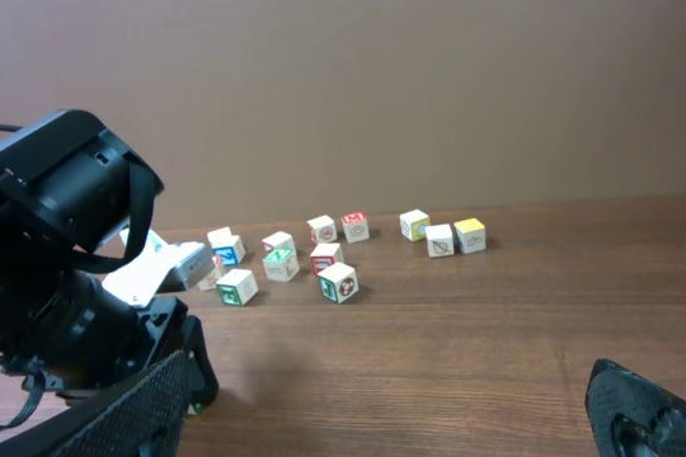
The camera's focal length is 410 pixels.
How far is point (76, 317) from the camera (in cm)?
23.6
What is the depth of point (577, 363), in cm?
32.7
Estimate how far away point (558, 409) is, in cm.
29.2
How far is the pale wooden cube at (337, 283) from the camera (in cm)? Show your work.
Actual span ≈ 4.1 cm
Edge pixels: (323, 292), (355, 273)
Apparent span = √((355 - 323)² + (292 - 273)²) = 37 px
Distance from the camera = focal length · actual span / apparent span = 410 · 4.1 / 37 = 45.4 cm
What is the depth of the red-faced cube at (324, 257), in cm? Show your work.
Actual span ≈ 3.6 cm
Edge pixels: (312, 260), (341, 253)
Apparent span = √((341 - 312)² + (260 - 253)²) = 30 px
Distance from the camera = focal length · actual span / apparent span = 410 · 3.6 / 30 = 49.2 cm
